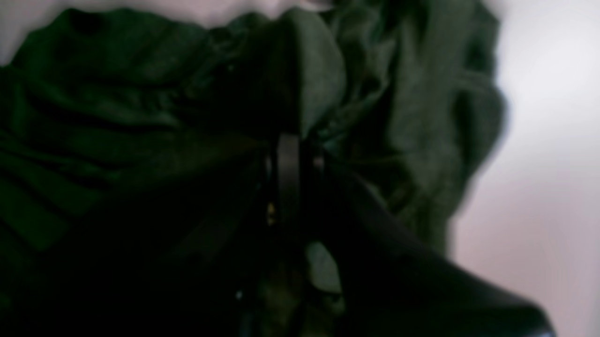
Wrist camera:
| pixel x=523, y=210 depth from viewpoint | 18.5 centimetres |
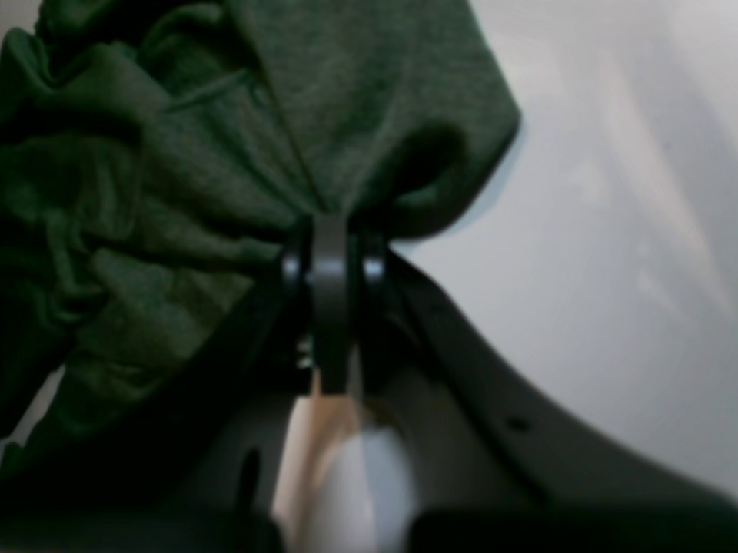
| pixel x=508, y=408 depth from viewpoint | 6.0 centimetres |
